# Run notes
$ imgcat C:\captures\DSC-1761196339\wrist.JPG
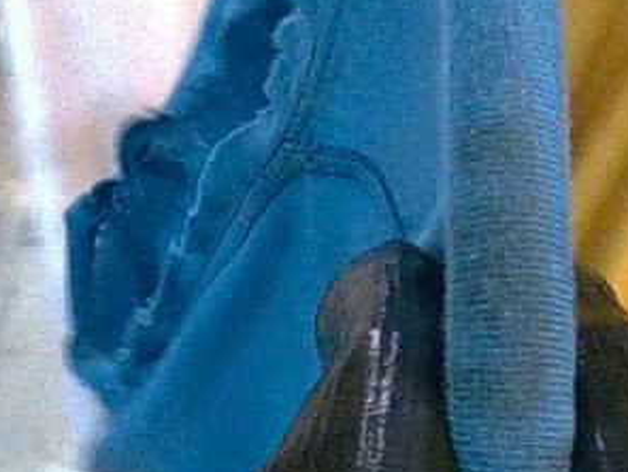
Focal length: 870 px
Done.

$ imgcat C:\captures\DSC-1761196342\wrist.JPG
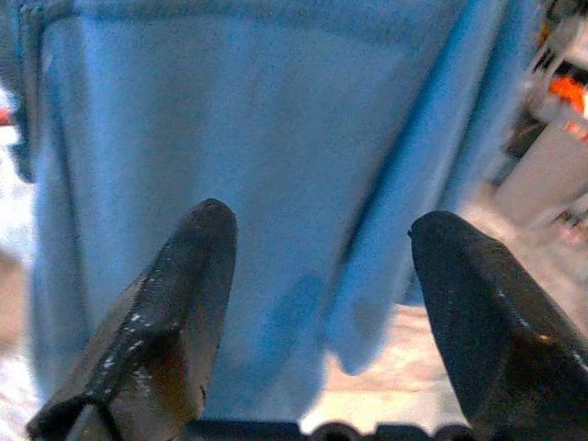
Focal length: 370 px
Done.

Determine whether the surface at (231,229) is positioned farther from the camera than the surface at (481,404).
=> yes
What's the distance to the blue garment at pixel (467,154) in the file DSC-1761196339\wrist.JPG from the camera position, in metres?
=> 0.070 m.
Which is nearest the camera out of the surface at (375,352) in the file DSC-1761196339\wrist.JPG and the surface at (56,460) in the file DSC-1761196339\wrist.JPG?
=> the surface at (375,352) in the file DSC-1761196339\wrist.JPG
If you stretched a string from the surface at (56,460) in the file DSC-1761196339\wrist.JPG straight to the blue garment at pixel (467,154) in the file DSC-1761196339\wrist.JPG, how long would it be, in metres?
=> Best guess: 0.887 m.
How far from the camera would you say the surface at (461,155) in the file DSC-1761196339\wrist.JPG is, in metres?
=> It's 0.071 m away.
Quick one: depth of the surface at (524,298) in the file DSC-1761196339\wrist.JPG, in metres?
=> That's 0.065 m.
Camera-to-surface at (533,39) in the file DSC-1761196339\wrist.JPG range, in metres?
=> Depth: 0.073 m.
